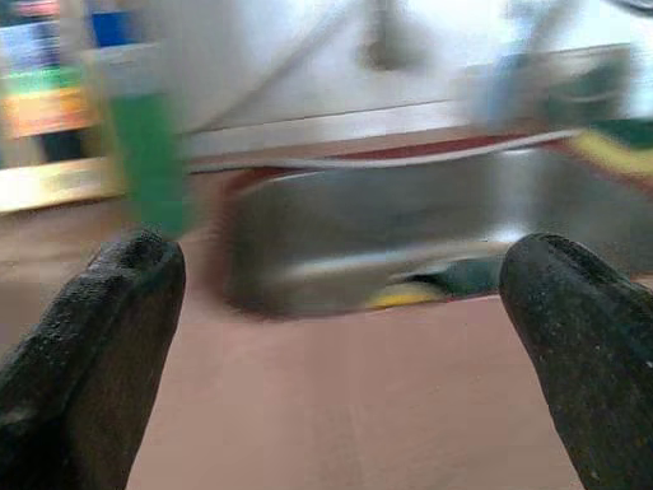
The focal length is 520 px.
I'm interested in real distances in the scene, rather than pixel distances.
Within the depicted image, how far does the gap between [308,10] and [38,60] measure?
31.4 cm

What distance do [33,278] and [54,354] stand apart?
43.3 cm

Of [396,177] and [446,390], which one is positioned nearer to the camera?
[446,390]

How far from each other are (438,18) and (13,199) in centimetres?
53.1

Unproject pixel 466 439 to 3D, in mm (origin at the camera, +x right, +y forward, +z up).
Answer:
(66, 249, -91)

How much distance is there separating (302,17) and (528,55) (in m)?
0.296

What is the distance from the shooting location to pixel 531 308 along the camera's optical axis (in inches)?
3.71

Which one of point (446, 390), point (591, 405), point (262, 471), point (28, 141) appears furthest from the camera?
point (28, 141)

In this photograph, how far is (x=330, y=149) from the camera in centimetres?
66.5

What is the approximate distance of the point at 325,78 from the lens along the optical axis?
655 millimetres

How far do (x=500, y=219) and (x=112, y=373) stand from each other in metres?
0.644

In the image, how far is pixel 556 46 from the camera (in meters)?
0.659

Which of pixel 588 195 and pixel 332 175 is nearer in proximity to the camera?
pixel 588 195

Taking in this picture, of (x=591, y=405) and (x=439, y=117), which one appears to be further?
(x=439, y=117)

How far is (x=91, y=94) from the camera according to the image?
410mm

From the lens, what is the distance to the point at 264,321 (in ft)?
1.141

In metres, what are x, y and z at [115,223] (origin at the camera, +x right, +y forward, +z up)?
(-0.215, 0.517, 0.022)

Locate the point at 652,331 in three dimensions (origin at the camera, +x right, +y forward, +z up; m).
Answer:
(0.043, 0.070, -0.011)

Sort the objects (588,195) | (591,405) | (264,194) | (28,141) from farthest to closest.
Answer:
1. (264,194)
2. (588,195)
3. (28,141)
4. (591,405)

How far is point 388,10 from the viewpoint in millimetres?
624

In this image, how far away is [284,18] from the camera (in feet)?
2.026

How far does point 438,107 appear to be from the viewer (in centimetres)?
68.4

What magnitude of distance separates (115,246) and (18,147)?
49.3 cm
